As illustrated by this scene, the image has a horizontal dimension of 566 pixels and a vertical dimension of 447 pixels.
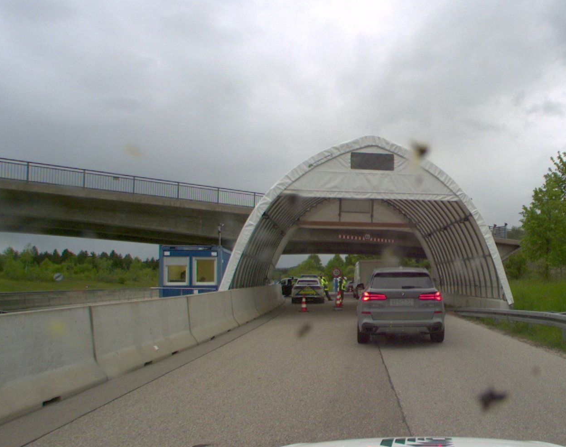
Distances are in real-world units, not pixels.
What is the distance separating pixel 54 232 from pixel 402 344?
3744 centimetres

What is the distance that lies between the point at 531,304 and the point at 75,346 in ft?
43.7

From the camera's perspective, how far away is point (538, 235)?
76.5 ft

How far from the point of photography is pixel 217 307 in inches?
513

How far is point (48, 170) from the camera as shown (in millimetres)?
30160

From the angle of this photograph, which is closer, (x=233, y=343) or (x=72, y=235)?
(x=233, y=343)

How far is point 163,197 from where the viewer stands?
113ft

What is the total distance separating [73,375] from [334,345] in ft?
15.4

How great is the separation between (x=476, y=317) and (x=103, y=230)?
30.0 m

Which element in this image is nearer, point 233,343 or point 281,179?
point 233,343

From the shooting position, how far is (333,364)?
7438mm

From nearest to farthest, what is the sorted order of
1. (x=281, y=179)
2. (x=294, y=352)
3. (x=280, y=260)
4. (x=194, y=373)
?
1. (x=194, y=373)
2. (x=294, y=352)
3. (x=281, y=179)
4. (x=280, y=260)

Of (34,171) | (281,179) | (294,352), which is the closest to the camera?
(294,352)

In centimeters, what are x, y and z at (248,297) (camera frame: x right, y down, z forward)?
(-108, 268, 1678)

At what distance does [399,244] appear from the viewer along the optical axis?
133 feet

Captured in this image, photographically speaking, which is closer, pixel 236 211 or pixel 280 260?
pixel 280 260

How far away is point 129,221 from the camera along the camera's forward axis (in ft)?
108

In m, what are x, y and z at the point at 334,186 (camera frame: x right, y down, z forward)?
(1.99, -1.34, 16.30)

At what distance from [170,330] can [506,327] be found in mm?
8701

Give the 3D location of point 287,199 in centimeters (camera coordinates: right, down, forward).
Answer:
(38, -102, 2003)

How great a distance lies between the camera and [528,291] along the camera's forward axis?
1552 centimetres

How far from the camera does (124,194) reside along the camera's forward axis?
31.0 m

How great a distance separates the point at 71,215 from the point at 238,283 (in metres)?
17.2
